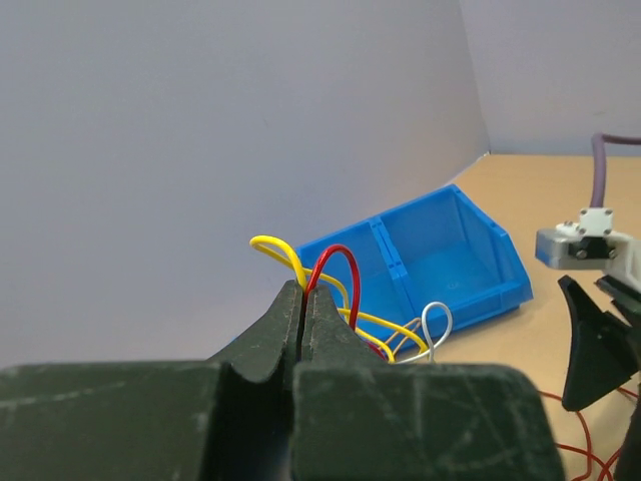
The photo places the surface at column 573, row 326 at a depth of 34 centimeters.
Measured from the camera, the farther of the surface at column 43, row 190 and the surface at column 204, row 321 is the surface at column 204, row 321.
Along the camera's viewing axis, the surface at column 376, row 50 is 75 centimeters out.
